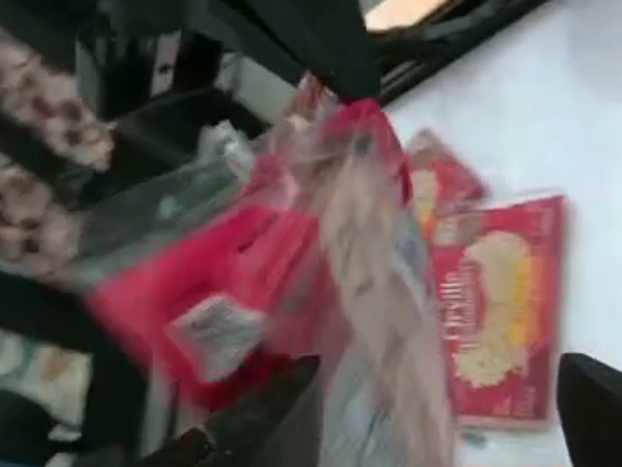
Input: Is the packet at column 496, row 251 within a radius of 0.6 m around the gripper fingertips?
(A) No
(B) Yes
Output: B
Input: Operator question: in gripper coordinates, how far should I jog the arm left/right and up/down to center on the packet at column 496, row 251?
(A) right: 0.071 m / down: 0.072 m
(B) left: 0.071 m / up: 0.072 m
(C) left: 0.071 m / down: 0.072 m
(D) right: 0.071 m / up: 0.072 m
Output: A
